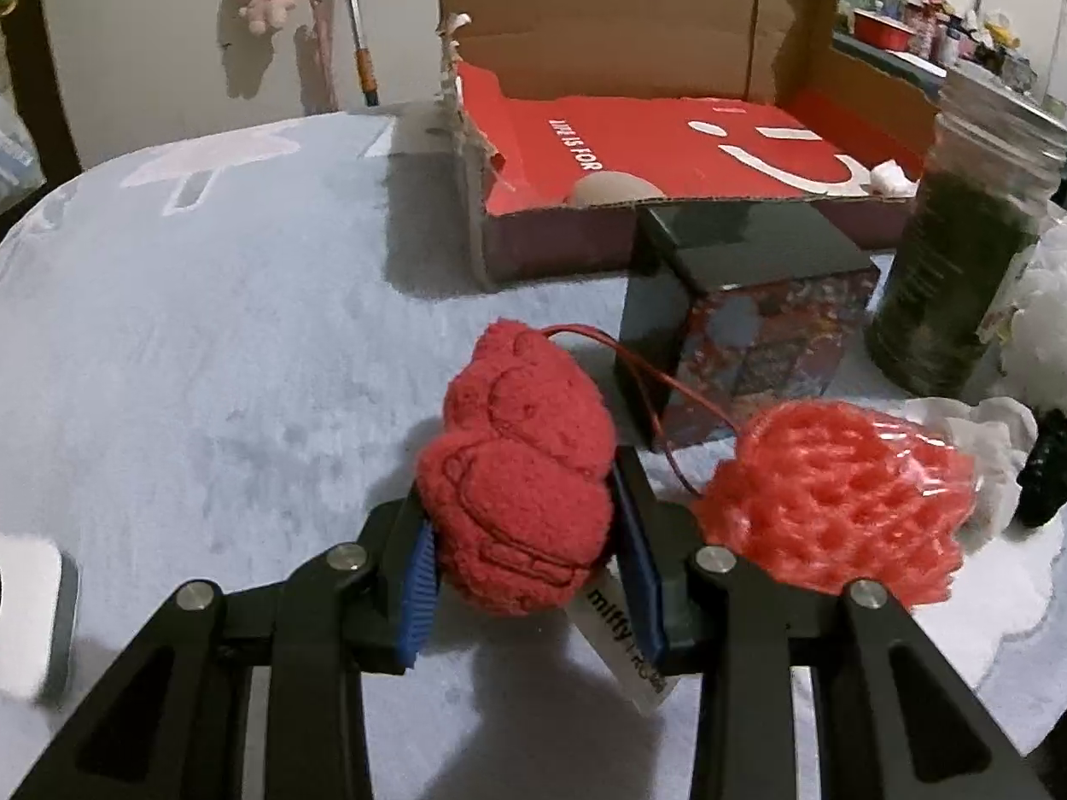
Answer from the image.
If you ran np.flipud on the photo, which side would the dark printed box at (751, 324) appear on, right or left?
Right
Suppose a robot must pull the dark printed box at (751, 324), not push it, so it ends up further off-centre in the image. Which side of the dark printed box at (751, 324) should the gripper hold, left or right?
Right
